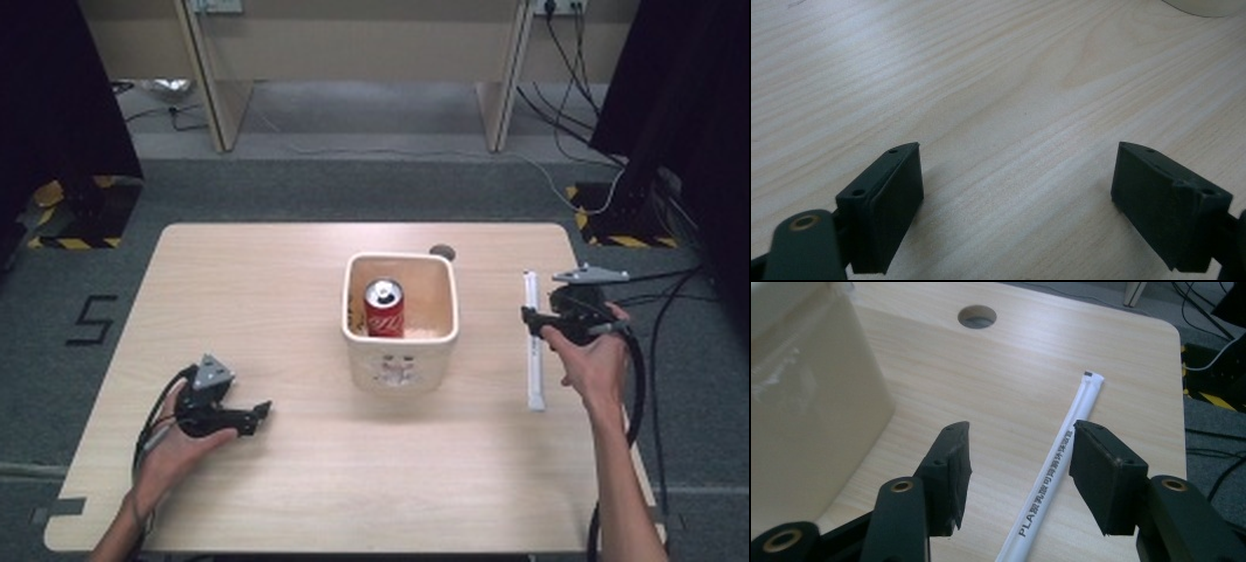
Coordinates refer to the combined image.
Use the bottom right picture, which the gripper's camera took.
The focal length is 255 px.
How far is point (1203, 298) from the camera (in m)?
1.48
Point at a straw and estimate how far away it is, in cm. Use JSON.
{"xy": [1055, 469], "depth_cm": 21.6}
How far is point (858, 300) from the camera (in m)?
0.34
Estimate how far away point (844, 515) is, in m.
0.20
